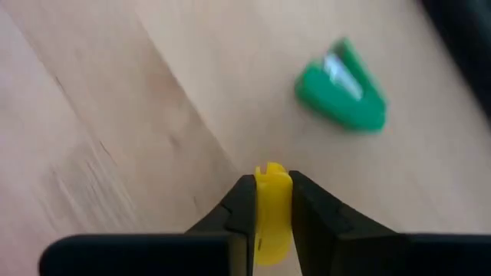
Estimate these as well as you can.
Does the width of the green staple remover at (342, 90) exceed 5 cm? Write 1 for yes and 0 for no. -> 0
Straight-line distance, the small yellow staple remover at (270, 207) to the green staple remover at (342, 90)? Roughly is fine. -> about 5 cm
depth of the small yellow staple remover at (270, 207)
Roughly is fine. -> about 9 cm
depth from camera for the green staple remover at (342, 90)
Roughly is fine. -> about 10 cm
